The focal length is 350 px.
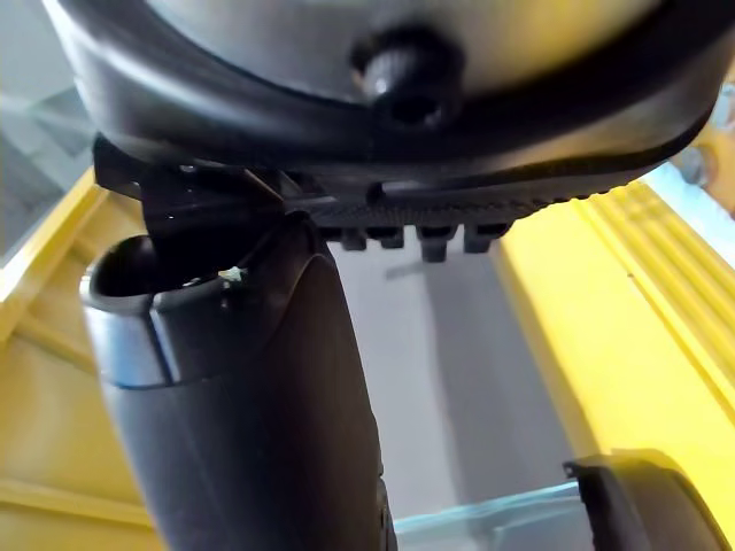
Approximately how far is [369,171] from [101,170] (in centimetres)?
5.0

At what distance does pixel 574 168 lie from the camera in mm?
61

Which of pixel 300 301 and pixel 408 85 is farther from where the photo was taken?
pixel 300 301

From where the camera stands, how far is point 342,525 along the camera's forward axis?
73mm

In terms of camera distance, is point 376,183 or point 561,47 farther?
point 376,183

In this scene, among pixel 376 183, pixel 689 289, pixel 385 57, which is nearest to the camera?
pixel 385 57

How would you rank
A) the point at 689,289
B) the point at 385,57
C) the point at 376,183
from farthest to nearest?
the point at 689,289 → the point at 376,183 → the point at 385,57

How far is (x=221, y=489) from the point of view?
6.1 cm

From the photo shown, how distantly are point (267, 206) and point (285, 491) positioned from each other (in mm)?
53

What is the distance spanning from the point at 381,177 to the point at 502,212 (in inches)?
1.20

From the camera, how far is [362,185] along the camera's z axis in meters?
0.07

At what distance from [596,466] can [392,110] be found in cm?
21.9

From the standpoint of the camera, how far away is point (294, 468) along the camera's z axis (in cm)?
6.4

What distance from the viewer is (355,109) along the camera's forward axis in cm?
5.2

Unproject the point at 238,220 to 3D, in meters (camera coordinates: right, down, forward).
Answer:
(-0.026, -0.012, 0.066)

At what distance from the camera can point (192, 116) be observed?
0.05 meters

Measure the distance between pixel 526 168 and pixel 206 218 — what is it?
5.9 centimetres

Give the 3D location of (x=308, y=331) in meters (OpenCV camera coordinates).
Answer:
(-0.013, 0.010, 0.068)

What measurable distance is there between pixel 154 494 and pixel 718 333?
21.4 cm

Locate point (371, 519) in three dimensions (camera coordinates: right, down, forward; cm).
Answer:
(-0.1, 5.7, 8.3)

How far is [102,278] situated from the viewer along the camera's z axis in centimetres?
6.3

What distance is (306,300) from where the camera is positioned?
0.225 feet
